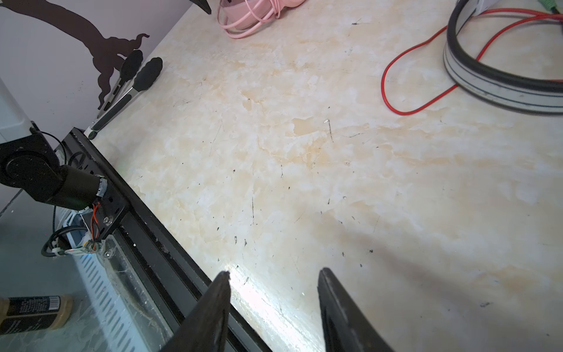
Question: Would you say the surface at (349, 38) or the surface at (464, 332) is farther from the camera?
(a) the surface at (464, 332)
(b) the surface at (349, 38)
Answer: b

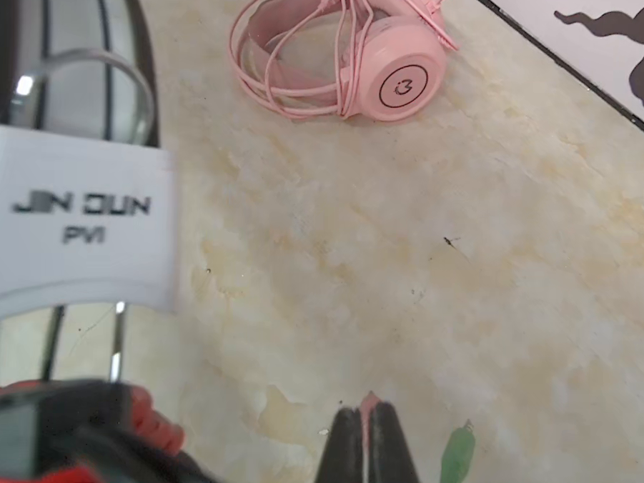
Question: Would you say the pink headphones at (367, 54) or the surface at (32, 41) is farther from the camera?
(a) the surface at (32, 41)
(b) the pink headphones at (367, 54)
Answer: b

